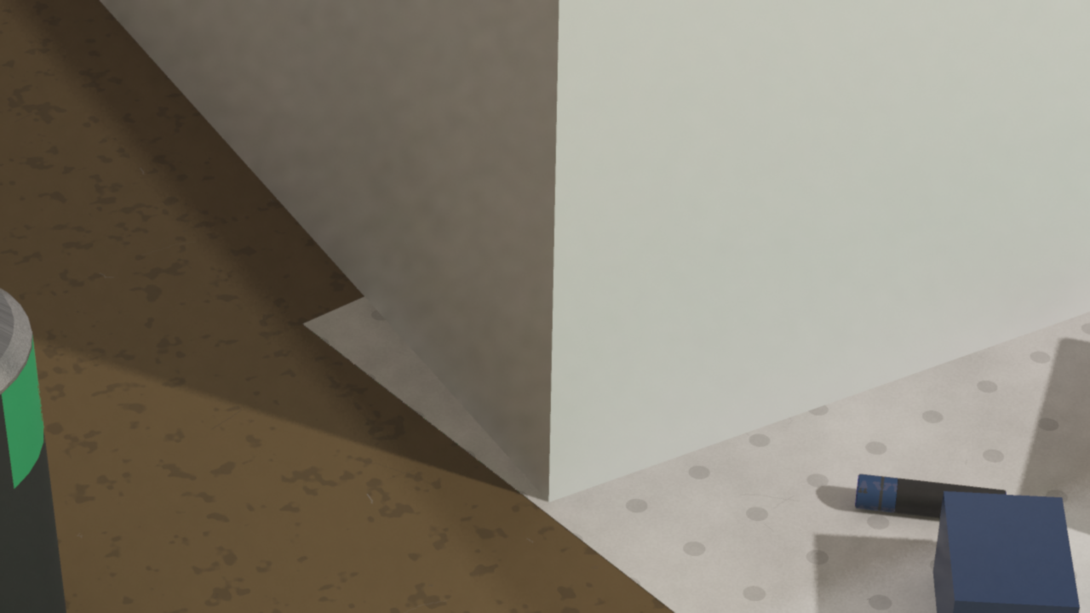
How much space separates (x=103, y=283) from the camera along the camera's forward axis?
85.9 cm

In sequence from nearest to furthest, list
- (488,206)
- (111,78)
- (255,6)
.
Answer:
(488,206)
(255,6)
(111,78)

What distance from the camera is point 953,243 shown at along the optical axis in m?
0.800

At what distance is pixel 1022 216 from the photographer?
811mm

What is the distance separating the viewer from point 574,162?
0.702 meters

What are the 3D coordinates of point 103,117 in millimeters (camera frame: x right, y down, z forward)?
(-164, -70, 948)

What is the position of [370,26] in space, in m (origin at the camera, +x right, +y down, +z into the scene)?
(-0.054, -0.086, 0.786)

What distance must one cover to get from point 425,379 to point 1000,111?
0.653 ft

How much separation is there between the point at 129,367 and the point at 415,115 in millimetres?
130

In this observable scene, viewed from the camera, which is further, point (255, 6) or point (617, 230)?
point (255, 6)

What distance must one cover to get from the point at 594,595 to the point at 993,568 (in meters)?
0.114

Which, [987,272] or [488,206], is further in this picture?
[987,272]

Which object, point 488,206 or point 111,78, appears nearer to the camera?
point 488,206

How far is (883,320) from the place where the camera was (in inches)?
31.58

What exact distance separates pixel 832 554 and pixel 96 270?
276 mm

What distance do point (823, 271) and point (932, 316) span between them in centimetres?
5.5

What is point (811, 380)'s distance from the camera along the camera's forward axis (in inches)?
31.47

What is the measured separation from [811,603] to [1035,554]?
67 millimetres

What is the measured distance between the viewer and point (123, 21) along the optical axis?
1.003 metres

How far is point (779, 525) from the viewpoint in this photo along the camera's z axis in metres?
0.760

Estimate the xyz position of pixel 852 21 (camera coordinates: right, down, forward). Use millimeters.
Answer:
(88, -81, 728)

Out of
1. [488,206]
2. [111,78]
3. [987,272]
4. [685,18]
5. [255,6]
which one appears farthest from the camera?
[111,78]

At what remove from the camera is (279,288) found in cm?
85.8
